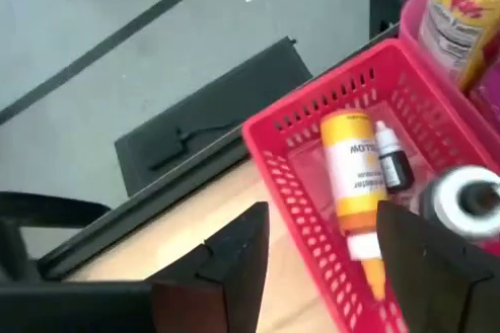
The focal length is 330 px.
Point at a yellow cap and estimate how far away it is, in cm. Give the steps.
Position in the image: (372, 264)
Opposite edges: (371, 259), (383, 299)
Apparent size = sqrt((383 - 371)^2 + (299 - 259)^2) = 42 px
Actual size ≈ 2.6 cm
Distance from the camera = focal length * actual size / apparent size = 330 * 2.6 / 42 = 20.4 cm
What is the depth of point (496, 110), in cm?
17.3
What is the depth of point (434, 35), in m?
0.166
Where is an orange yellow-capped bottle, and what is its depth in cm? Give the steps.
Position in the image: (347, 131)
Opposite edges: (343, 109), (380, 299)
Apparent size = sqrt((380 - 343)^2 + (299 - 109)^2) = 194 px
Actual size ≈ 12.0 cm
Distance from the camera = focal length * actual size / apparent size = 330 * 12.0 / 194 = 20.4 cm
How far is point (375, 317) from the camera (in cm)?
19.3
